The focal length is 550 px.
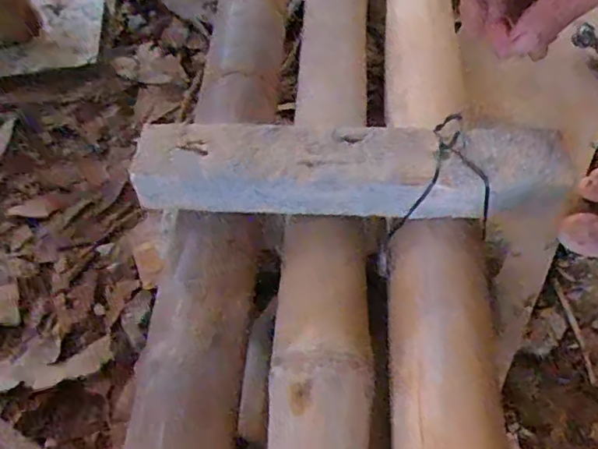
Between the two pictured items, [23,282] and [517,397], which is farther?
[23,282]

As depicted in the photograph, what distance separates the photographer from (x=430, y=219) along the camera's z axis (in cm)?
35.1

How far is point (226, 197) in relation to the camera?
0.347 m

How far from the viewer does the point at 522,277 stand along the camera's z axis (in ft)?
1.459

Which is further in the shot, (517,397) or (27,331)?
(27,331)

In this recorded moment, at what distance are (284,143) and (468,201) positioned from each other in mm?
119

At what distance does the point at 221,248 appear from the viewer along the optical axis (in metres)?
0.358

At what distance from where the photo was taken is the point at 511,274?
44.4 cm

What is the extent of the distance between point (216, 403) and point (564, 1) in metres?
0.316

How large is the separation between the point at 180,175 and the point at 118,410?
7.55 inches

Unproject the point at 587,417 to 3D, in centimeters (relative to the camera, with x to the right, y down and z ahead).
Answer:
(20.8, 13.9, 39.4)

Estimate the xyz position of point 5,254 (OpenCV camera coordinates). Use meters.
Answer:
(-0.287, 0.029, 0.535)

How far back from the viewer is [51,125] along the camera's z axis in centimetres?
62.0

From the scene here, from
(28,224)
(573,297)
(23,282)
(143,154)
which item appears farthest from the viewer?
(28,224)

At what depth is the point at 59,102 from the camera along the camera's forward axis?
2.070 feet

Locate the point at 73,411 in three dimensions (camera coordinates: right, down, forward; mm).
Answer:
(-171, 141, 413)

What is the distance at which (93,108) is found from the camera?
2.034 ft

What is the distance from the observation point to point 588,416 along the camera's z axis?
1.295ft

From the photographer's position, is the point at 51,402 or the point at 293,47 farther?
the point at 293,47

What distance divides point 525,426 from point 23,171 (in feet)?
1.762

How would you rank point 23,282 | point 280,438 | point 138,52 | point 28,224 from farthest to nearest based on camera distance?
point 138,52, point 28,224, point 23,282, point 280,438

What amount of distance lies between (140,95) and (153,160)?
0.327 metres
